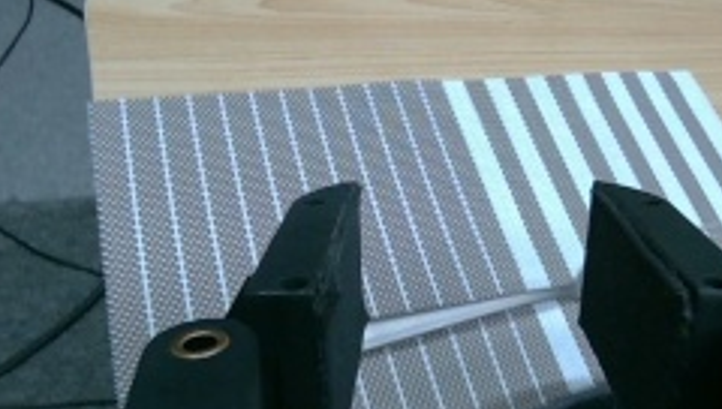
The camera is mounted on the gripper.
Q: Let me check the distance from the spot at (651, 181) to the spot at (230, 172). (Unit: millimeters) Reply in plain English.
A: The distance separating the spot at (651, 181) and the spot at (230, 172) is roughly 192 millimeters.
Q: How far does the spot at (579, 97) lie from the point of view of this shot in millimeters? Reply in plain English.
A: In camera coordinates, the spot at (579, 97) has a depth of 325 millimeters.
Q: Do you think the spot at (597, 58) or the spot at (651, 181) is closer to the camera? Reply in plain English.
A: Weighing the spot at (597, 58) against the spot at (651, 181) for camera distance, the nearer is the spot at (651, 181).
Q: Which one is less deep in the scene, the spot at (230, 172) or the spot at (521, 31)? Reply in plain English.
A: From the camera's viewpoint, the closer of the spot at (230, 172) and the spot at (521, 31) is the spot at (230, 172).
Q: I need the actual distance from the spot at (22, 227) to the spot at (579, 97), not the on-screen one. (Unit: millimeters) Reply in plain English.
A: As the crow flies, the spot at (22, 227) to the spot at (579, 97) is 858 millimeters.
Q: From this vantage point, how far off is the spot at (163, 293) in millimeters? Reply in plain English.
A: In camera coordinates, the spot at (163, 293) has a depth of 235 millimeters.
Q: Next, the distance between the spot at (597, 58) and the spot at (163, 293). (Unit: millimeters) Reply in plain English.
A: A straight line from the spot at (597, 58) to the spot at (163, 293) would be 250 millimeters long.
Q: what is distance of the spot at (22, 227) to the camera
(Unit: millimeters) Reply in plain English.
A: The depth at the spot at (22, 227) is 958 millimeters.
